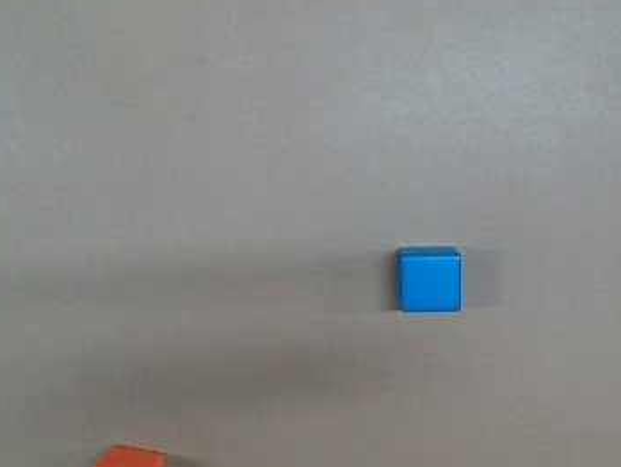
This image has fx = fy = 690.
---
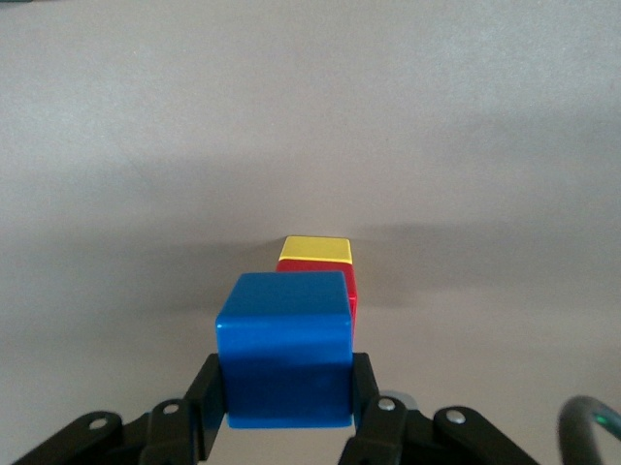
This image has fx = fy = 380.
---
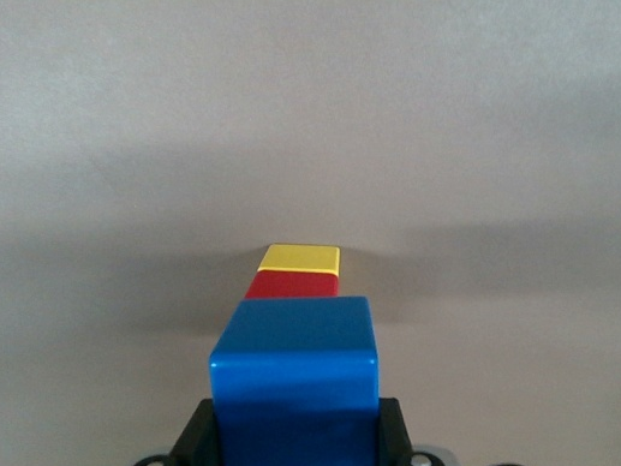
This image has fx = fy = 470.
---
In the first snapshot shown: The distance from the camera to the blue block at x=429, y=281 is 561 mm.
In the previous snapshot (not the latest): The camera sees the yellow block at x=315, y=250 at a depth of 266 mm.
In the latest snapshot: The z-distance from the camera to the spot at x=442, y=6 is 278 mm.
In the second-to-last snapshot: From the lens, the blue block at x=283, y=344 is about 136 mm away.
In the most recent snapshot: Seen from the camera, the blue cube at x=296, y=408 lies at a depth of 135 mm.
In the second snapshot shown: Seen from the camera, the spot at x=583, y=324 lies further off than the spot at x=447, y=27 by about 58 mm.
